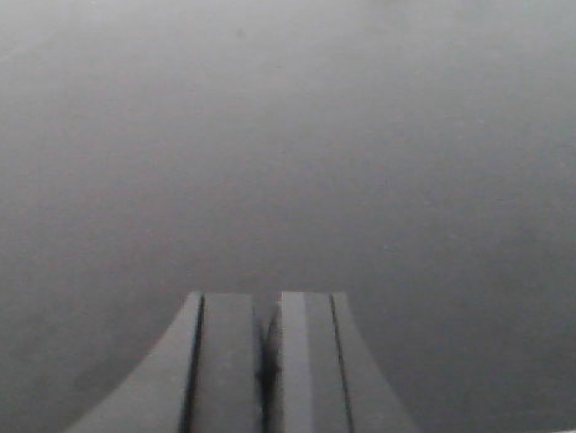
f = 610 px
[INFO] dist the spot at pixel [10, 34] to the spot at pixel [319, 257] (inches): 18.8
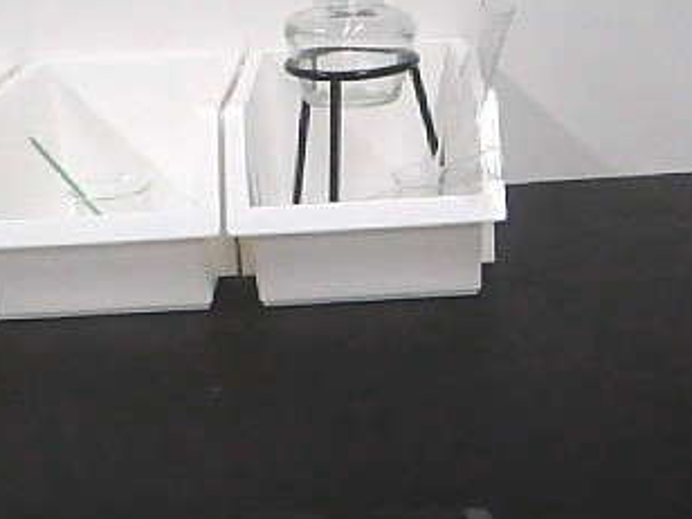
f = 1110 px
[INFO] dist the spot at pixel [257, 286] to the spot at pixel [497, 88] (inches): 10.2
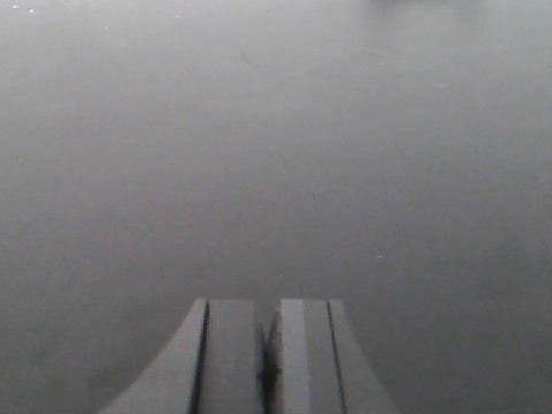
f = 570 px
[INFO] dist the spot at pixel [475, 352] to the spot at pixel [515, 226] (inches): 4.2
